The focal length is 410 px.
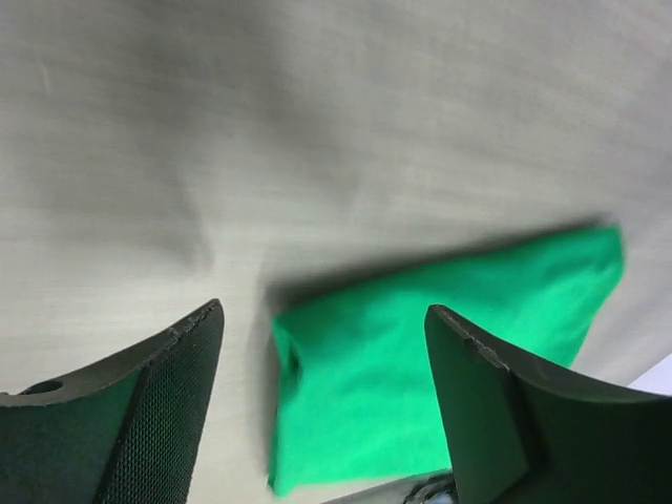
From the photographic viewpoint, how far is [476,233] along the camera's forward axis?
0.699 ft

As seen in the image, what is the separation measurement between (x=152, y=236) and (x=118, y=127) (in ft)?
0.135

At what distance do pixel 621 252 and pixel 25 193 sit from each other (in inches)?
11.80

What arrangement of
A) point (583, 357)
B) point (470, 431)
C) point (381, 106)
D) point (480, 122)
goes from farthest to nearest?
point (583, 357)
point (480, 122)
point (381, 106)
point (470, 431)

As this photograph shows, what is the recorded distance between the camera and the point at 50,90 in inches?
4.05

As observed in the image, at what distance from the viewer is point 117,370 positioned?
81mm

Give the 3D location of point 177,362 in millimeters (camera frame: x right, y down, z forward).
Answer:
(-39, 27, 101)

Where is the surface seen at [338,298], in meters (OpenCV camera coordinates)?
(0.001, 0.020, 0.187)

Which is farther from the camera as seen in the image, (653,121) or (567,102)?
(653,121)

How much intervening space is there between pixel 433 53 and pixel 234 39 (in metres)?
0.064

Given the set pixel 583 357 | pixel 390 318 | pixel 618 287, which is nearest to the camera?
pixel 390 318

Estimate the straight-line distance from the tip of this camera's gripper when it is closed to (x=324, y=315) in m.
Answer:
0.034

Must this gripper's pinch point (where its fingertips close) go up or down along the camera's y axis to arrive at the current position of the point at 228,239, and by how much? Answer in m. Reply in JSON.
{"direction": "up", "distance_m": 0.024}

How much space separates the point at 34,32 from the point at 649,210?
1.073ft

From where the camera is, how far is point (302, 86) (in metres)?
0.126

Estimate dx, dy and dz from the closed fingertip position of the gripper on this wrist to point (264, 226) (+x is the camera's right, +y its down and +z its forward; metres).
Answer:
(-0.025, -0.029, 0.009)

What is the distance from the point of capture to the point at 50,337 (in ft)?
0.518

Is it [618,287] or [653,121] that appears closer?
[653,121]

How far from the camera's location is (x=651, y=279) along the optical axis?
36.2cm

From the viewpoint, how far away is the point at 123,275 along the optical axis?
15.0 centimetres

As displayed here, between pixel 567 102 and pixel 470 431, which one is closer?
pixel 470 431

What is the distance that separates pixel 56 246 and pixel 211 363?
6.4 cm

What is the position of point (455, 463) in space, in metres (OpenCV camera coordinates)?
(0.033, 0.058, 0.113)

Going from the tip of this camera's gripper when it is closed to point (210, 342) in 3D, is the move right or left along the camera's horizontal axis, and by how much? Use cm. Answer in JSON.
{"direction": "left", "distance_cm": 3.6}

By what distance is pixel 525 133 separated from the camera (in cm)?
17.6

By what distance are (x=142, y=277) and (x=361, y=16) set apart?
0.385 ft

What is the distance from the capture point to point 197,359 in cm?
11.6
